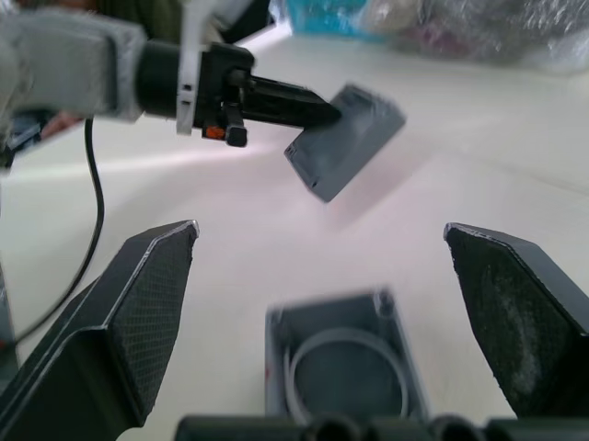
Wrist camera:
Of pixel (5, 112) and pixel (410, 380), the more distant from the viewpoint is pixel (5, 112).
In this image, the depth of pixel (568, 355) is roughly 5.9 cm.
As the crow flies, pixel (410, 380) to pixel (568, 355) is 11.0 cm.
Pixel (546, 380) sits 6.3 cm from the camera.
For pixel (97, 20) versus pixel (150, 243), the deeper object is pixel (97, 20).
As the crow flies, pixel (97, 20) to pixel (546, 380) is 27.0 cm.
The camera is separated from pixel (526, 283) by 6.8 cm.
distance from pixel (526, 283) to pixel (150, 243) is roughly 7.7 cm
